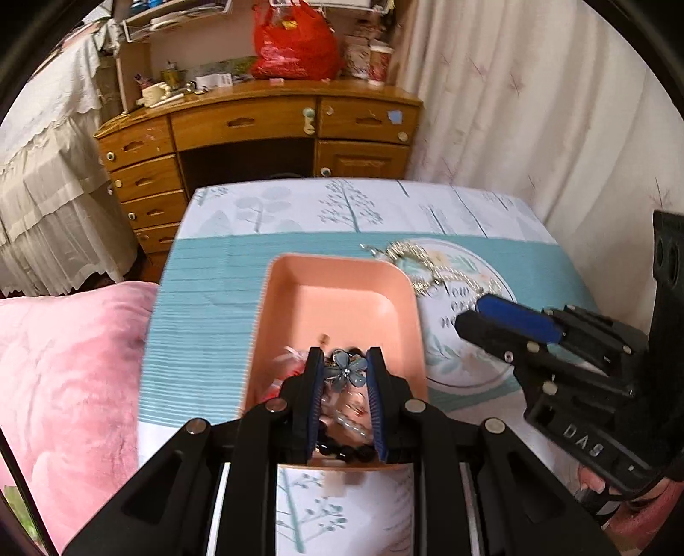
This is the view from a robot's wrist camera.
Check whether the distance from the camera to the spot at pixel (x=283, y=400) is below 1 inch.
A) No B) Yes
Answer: A
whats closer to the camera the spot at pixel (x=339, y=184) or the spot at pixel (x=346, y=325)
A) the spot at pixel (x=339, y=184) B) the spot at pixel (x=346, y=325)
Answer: B
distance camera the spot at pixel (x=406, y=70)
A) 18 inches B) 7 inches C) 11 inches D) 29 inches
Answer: D
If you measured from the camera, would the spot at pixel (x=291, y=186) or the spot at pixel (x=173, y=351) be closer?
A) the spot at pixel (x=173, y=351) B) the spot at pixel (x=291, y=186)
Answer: A
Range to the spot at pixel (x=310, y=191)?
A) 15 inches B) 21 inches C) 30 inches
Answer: A
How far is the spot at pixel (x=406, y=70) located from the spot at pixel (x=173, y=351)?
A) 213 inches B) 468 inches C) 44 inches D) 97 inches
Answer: C
